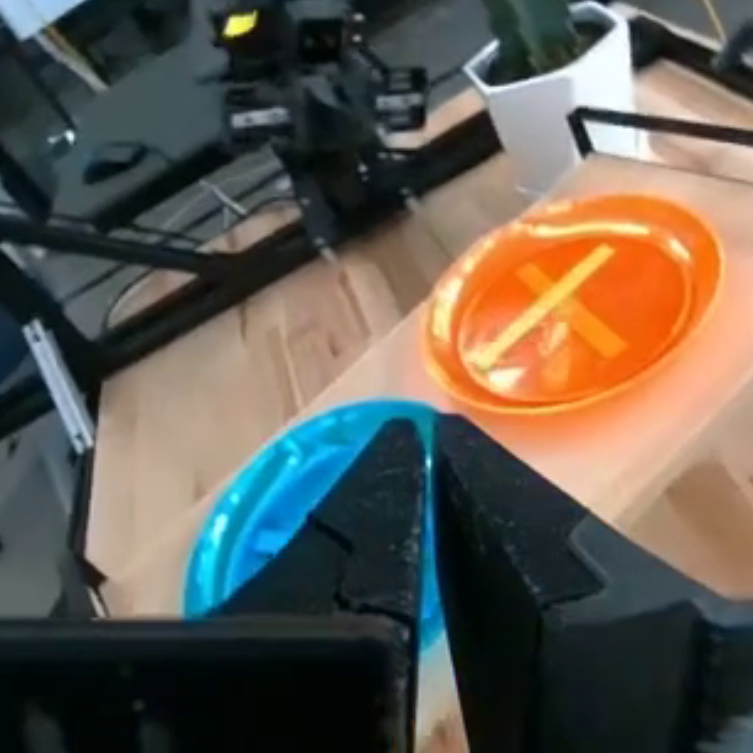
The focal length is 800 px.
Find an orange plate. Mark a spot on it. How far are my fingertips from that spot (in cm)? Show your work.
Where the fingertips would meet: pixel (425, 451), depth ≈ 10.9 cm
Orange plate: pixel (574, 296), depth ≈ 42.8 cm
Forward = object depth − fingertip depth = 42.8 − 10.9 = 31.9 cm
Right of the fingertips ≈ 11.1 cm
Down from the fingertips ≈ -2.8 cm
Straight-line distance = √(forward² + right² + down²) = √(31.9² + 11.1² + (-2.8)²) = 33.9 cm
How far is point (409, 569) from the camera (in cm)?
6.5
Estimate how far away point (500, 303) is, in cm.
44.7
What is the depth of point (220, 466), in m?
0.71
